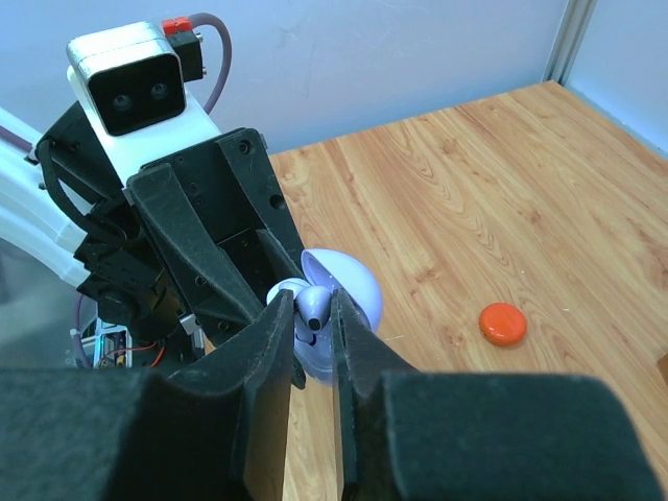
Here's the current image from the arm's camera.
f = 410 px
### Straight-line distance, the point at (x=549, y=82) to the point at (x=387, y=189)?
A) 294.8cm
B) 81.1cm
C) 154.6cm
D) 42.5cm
D) 42.5cm

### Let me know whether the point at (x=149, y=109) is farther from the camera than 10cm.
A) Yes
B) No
A) Yes

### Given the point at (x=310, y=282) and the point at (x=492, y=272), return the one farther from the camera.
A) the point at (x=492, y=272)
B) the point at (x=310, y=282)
A) the point at (x=492, y=272)

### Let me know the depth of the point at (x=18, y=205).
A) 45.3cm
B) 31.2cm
B) 31.2cm

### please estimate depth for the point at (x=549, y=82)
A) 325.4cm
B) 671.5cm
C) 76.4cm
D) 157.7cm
C) 76.4cm

